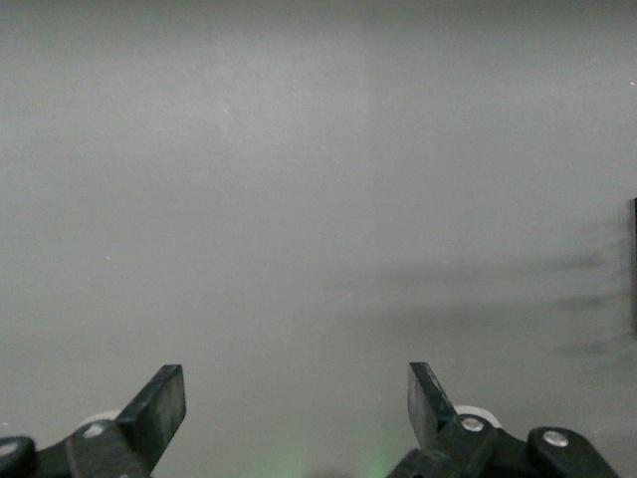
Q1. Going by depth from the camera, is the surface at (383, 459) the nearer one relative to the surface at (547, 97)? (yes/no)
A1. No.

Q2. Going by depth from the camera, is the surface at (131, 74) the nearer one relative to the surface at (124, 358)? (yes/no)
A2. Yes.

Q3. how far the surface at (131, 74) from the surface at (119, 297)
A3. Going straight from the surface at (131, 74) to the surface at (119, 297) covers 34.8 cm.

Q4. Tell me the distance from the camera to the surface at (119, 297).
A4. From where the picture was taken, the surface at (119, 297) is about 63.1 cm away.

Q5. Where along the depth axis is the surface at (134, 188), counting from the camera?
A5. The camera sees the surface at (134, 188) at a depth of 59.6 cm.

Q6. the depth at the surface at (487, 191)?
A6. Relative to the camera, the surface at (487, 191) sits at a depth of 57.0 cm.

